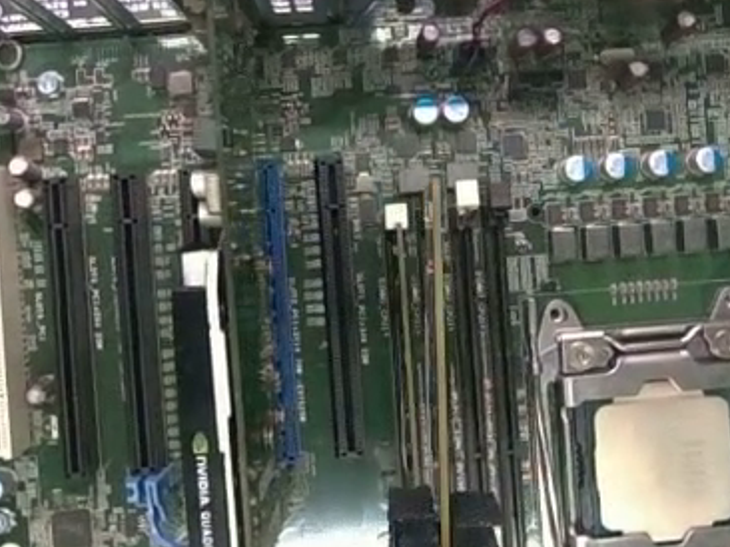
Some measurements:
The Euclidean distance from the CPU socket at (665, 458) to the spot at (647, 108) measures 10.9 cm.
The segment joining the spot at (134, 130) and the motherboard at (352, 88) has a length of 6.8 cm.
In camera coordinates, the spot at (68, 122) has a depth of 24.3 cm.
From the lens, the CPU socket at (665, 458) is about 24.3 cm away.
